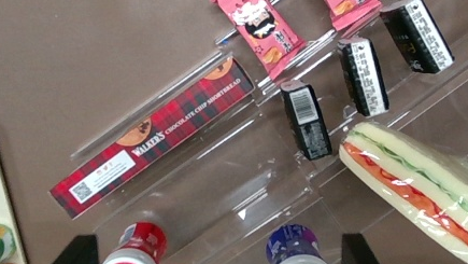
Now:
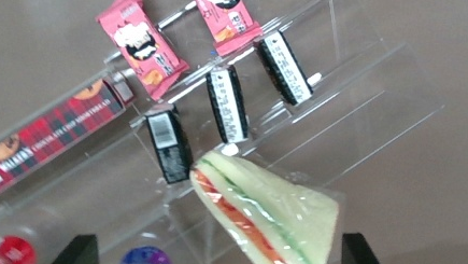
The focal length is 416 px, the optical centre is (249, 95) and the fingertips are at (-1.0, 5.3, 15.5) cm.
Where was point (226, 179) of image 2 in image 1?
[385, 149]
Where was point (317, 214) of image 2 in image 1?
out of view
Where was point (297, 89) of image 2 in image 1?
[439, 56]
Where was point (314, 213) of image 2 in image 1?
out of view
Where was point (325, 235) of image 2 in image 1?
out of view
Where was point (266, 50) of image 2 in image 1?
[406, 17]
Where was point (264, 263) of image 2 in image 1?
[438, 232]
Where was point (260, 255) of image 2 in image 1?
[434, 225]
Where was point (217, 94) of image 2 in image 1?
[358, 65]
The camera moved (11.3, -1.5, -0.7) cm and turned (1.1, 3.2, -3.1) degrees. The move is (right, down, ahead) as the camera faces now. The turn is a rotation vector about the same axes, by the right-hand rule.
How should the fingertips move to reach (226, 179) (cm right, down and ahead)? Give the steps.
Same point in image 1: (385, 149)
Lens distortion: small
Without the rotation = (385, 149) rotated by (-1.1, -3.2, 3.1) degrees = (357, 163)
Disparity in x = 357 − 226 = 131 px
Pixels from centre = 357 − 249 = 108 px
Depth = (focal length × move right − pixels from centre × move ahead) ÷ disparity = (416 × 11.3 − 108 × (-0.7)) ÷ 131 = (4700.8 − (-75.6)) ÷ 131 = 4776.4 ÷ 131 = 36.5 cm
Right of the camera = (x − centre x) × depth ÷ focal length = (226 − 249) × 36.5 ÷ 416 = -2.0 cm
Down from the camera = (y − centre y) × depth ÷ focal length = (179 − 95) × 36.5 ÷ 416 = 7.4 cm
From the fingertips = (right, down, depth) − fingertips = (-2.0, 7.4, 36.5) − (-1.0, 5.3, 15.5) = (-1.0, 2.1, 21.0) cm
Between the fingers? no
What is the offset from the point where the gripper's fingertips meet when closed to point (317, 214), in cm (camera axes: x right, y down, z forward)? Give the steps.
Same point in image 1: out of view, so can't triangulate
Estimated depth ≈ 36.0 cm
Right of the camera = (x − centre x) × depth ÷ focal length = (317 − 249) × 36.0 ÷ 416 = 5.9 cm
Down from the camera = (y − centre y) × depth ÷ focal length = (214 − 95) × 36.0 ÷ 416 = 10.3 cm
From the fingertips = (right, down, depth) − fingertips = (5.9, 10.3, 36.0) − (-1.0, 5.3, 15.5) = (6.9, 5.0, 20.5) cm
Between the fingers? no
